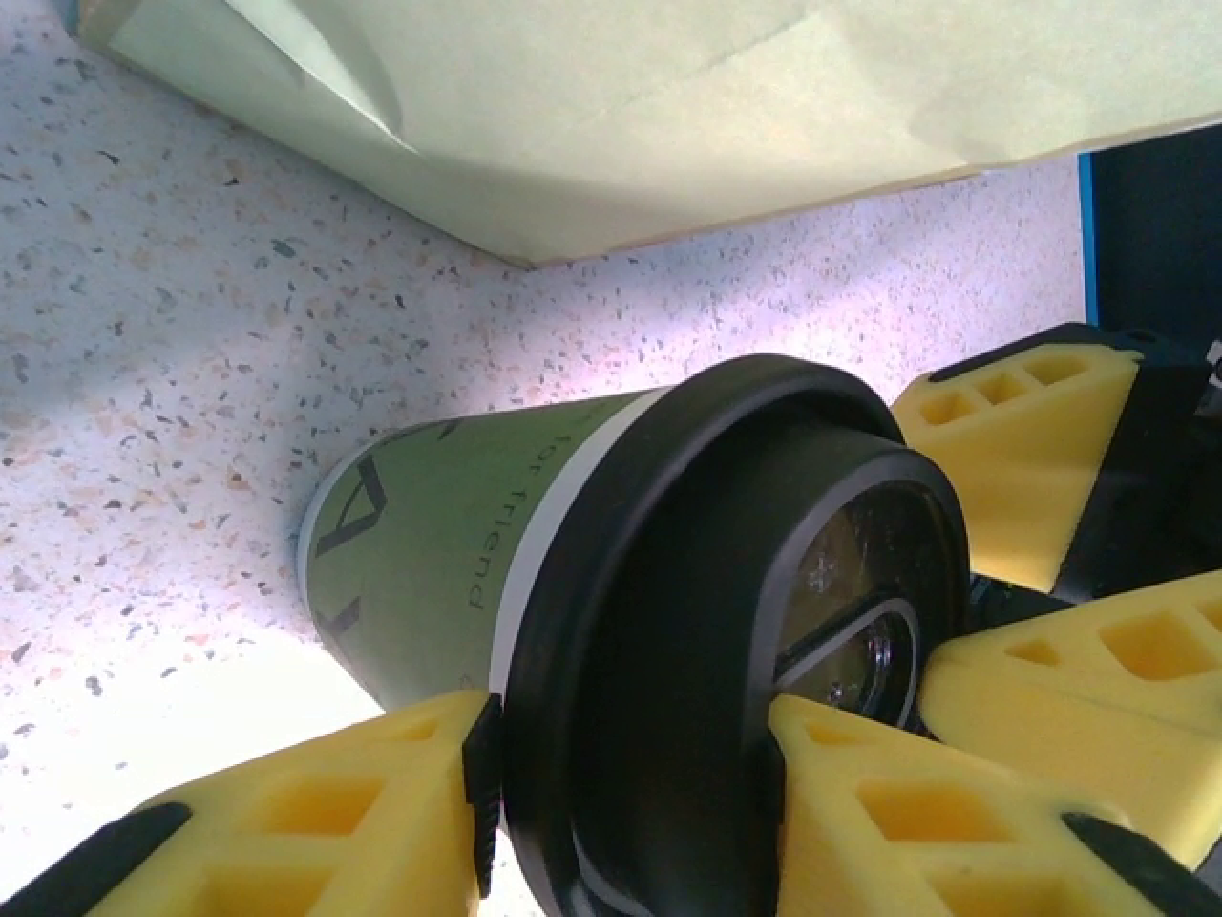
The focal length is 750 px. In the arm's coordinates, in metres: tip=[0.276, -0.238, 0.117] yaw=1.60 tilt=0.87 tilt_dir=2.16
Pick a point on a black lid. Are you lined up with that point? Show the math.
Black lid: at (745, 631)
Where the gripper would land if it went straight down: (621, 730)
Offset right in the image ≈ -0.002 m
Offset up in the image ≈ 0.017 m
Image right, in the arm's axes = (cos(yaw), sin(yaw)) = (cos(1.60), sin(1.60)) = (-0.029, 1.000)
Image up, in the arm's axes = (-sin(yaw), cos(yaw)) = (-1.000, -0.029)
Move = offset right · image right + offset up · image up = -0.002 · (-0.029, 1.000) + 0.017 · (-1.000, -0.029) = (-0.017, -0.002) m
Target = tip + move = (0.276, -0.238) + (-0.017, -0.002) = (0.259, -0.240) m
Length of the move = √((-0.017)² + (-0.002)²) = 0.017 m
Lined up (within 0.02 m)? 0.017 < 0.02, so yes
